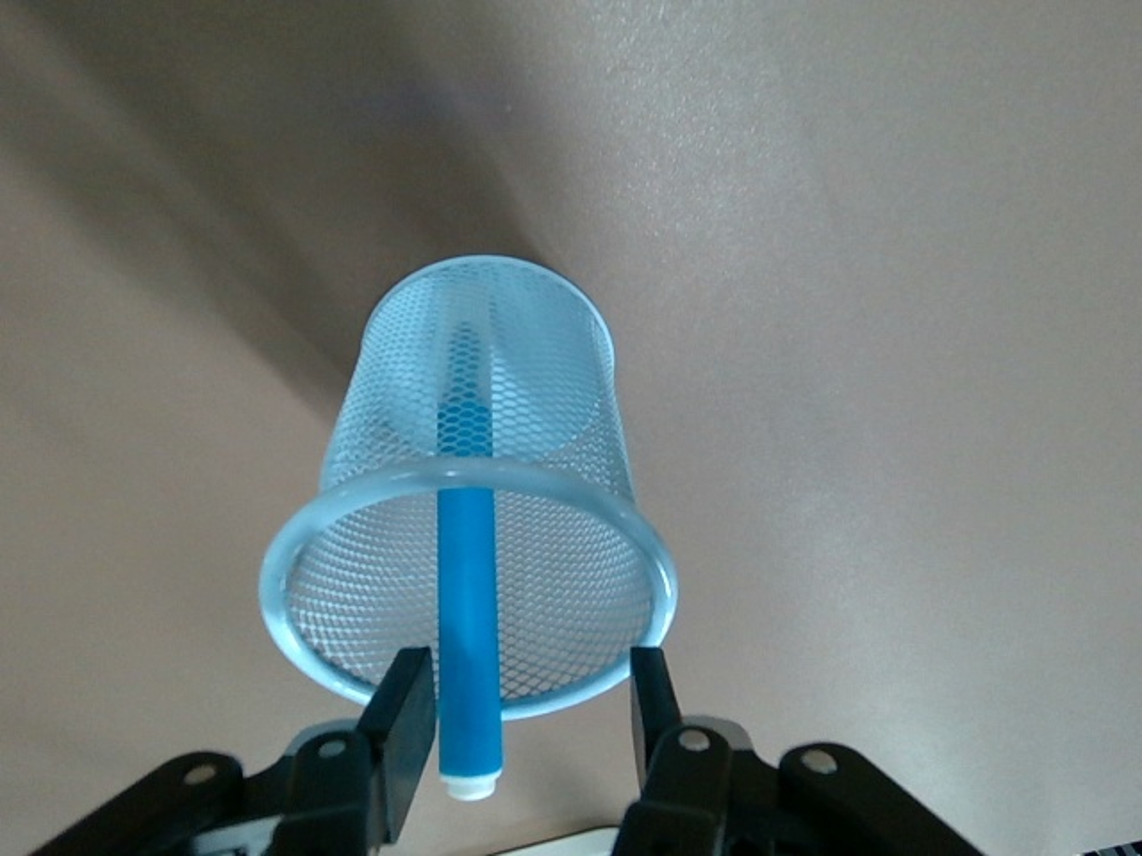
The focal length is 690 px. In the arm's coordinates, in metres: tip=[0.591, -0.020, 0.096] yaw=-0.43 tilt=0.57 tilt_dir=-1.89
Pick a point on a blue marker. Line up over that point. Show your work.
Blue marker: pixel (466, 589)
Spot straight below the gripper: (522, 504)
Offset right in the picture ≈ -0.014 m
Offset up in the picture ≈ 0.018 m, after correcting for the viewing angle (in raw pixels, the point is below the landing spot)
Picture right, in the arm's axes = (cos(yaw), sin(yaw)) = (cos(-0.43), sin(-0.43)) = (0.909, -0.417)
Picture up, in the arm's axes = (-sin(yaw), cos(yaw)) = (0.417, 0.909)
Move = offset right × picture right + offset up × picture up = -0.014 × (0.909, -0.417) + 0.018 × (0.417, 0.909) = (-0.005, 0.022) m
Target = tip + move = (0.591, -0.020) + (-0.005, 0.022) = (0.586, 0.002) m
Distance to move = √((-0.005)² + 0.022²) = 0.023 m
Lined up before moving (within 0.02 m)? 0.023 ≥ 0.02, so no
